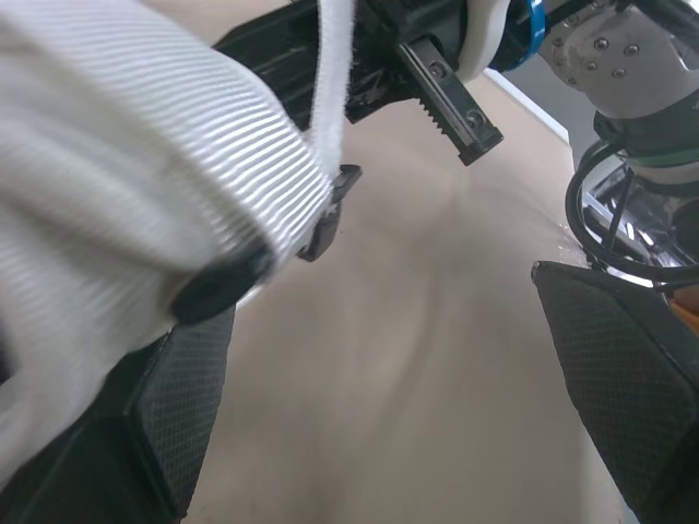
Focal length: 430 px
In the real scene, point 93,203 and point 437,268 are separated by 17.5 cm, point to point.
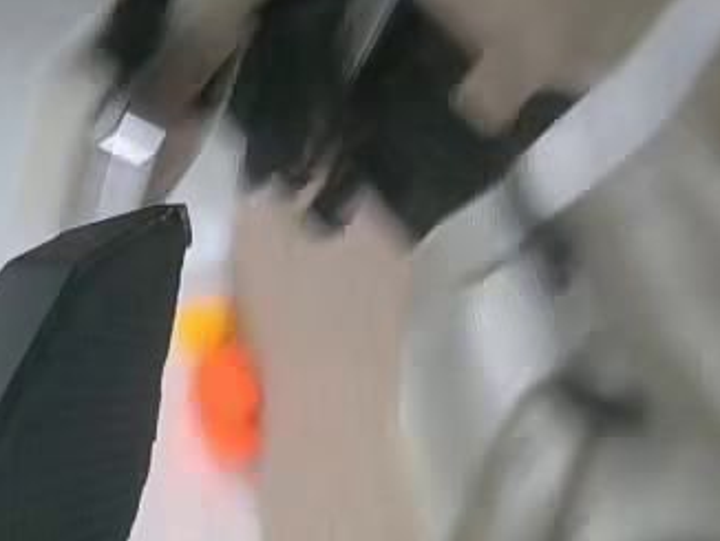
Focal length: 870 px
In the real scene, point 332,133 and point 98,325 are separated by 13.8 cm, point to point.
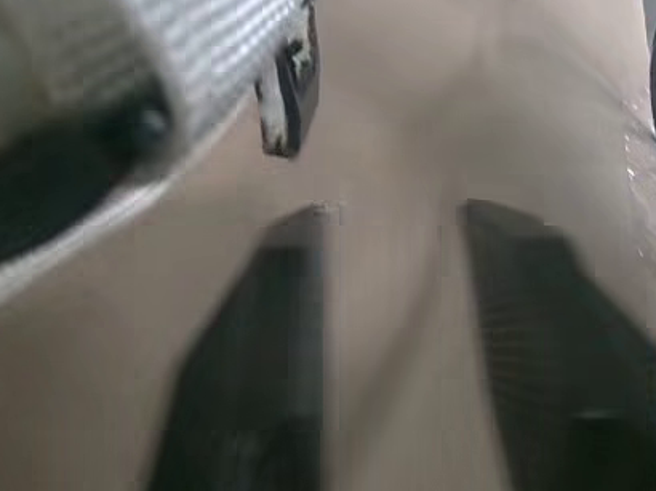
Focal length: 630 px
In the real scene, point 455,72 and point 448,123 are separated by 3.7 cm, point to point.
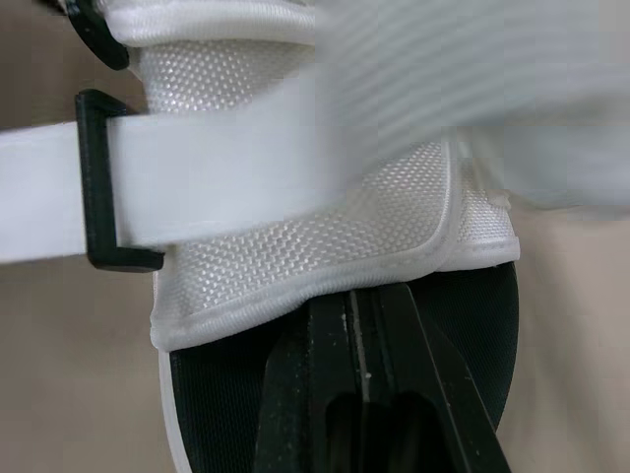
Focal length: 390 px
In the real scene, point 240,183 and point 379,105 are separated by 2.9 cm, point to point.
